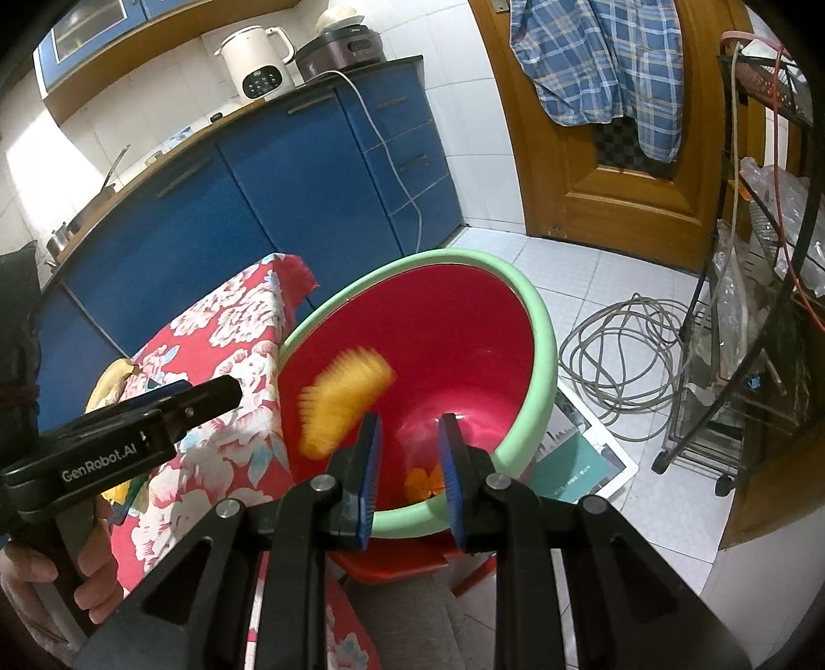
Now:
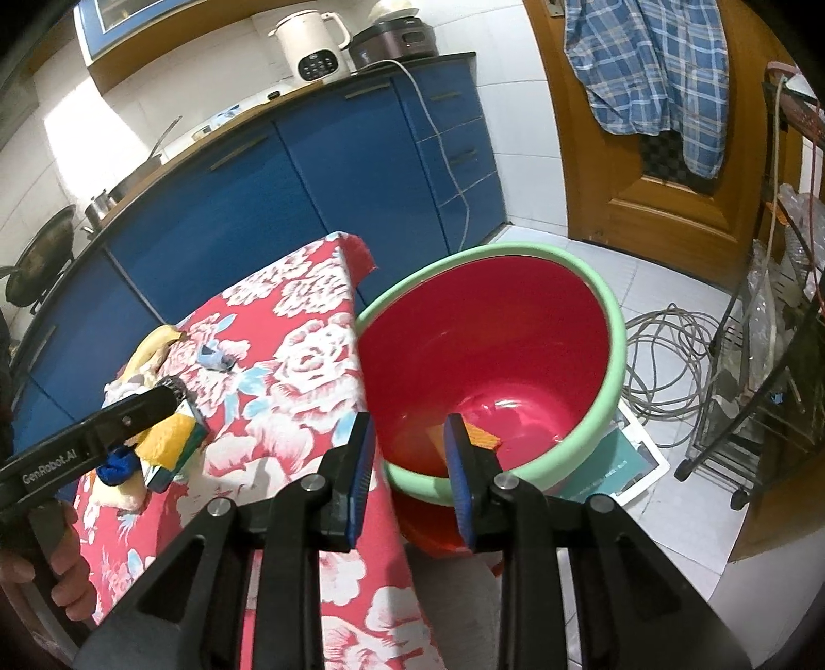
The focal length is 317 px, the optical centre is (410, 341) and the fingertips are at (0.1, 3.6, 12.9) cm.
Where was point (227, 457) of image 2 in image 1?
[167, 490]
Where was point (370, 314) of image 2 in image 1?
[296, 339]
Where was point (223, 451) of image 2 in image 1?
[163, 484]
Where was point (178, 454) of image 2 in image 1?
[126, 490]
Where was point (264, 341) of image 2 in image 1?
[199, 373]
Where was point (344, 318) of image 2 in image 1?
[265, 346]
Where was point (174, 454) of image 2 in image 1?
[123, 490]
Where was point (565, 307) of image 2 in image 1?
[497, 314]
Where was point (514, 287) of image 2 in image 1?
[444, 296]
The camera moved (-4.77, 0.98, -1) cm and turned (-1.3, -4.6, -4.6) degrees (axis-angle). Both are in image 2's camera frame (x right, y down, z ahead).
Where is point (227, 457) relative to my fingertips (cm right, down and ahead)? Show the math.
Same point in image 1: (167, 490)
Lens distortion: too large to triangulate
Estimated depth ≈ 21.3 cm
Right of the camera ≈ -14.8 cm
Down from the camera ≈ 9.4 cm
From the fingertips = (right, down, depth) - fingertips = (-14.8, 9.4, 21.3) - (0.1, 3.6, 12.9) = (-14.9, 5.8, 8.4) cm
If I closed now, would that point be between the fingertips? no
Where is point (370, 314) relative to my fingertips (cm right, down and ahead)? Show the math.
Same point in image 1: (296, 339)
Lens distortion: too large to triangulate
Estimated depth ≈ 32.2 cm
Right of the camera = (x - centre x) · depth / focal length = (370 - 410) · 32.2 / 317 = -4.1 cm
Down from the camera = (y - centre y) · depth / focal length = (314 - 341) · 32.2 / 317 = -2.7 cm
From the fingertips = (right, down, depth) - fingertips = (-4.1, -2.7, 32.2) - (0.1, 3.6, 12.9) = (-4.2, -6.3, 19.3) cm
If I closed now, would that point be between the fingertips? no
